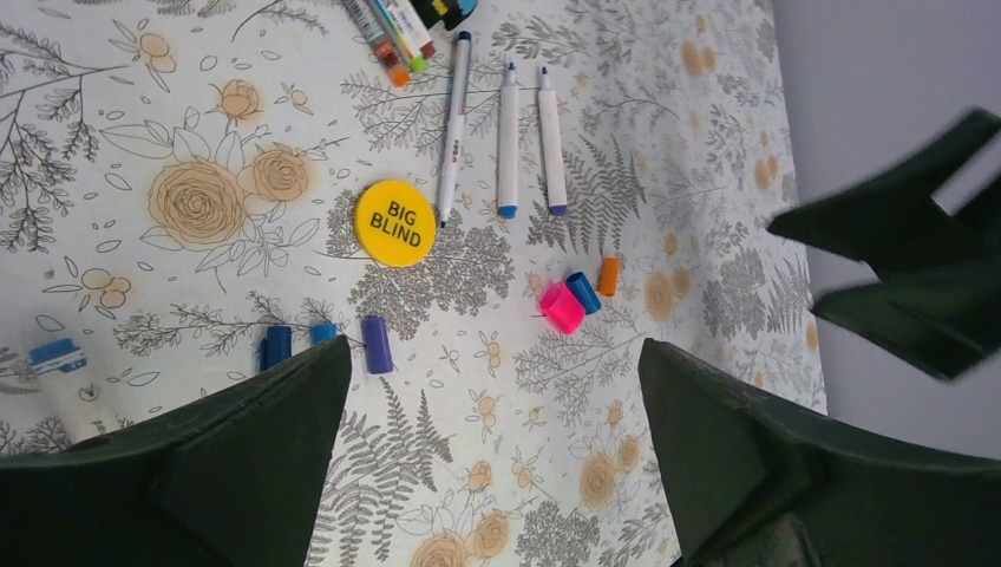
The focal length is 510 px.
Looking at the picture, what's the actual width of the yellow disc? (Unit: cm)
~4.9 centimeters

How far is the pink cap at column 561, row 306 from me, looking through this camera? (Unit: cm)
~36.0 centimeters

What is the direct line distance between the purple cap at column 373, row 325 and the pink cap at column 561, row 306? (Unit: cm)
~13.9 centimeters

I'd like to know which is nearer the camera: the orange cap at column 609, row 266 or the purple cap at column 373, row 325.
The purple cap

